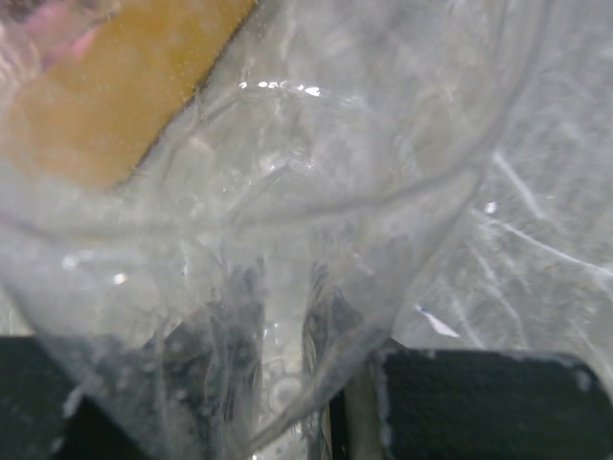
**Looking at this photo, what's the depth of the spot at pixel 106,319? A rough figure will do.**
0.29 metres

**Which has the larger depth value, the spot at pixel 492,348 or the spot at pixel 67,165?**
the spot at pixel 67,165

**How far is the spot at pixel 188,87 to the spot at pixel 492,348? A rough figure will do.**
0.30 metres

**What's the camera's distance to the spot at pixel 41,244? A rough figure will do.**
0.32 metres

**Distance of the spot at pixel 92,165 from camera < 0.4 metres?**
yep

